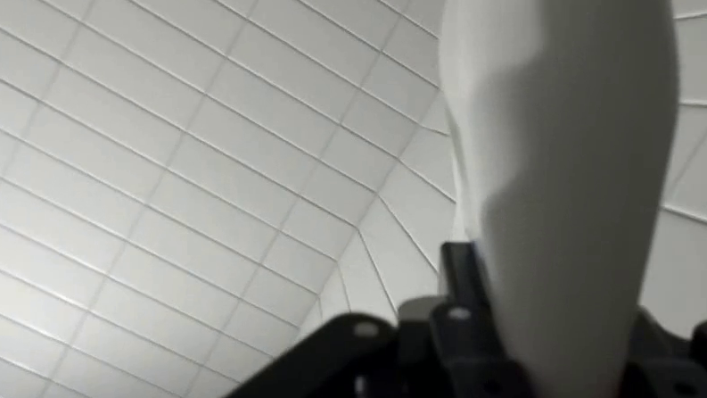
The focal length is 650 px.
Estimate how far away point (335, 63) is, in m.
1.07
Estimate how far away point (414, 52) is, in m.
1.09
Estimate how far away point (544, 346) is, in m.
0.12
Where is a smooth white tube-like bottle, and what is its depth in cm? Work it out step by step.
Pixel: (559, 42)
Endpoints: (456, 167), (665, 167)
Apparent size = 665 − 456 = 209 px
Physical size ≈ 4.0 cm
Distance = focal length × physical size ÷ apparent size = 650 × 4.0 ÷ 209 = 12.4 cm
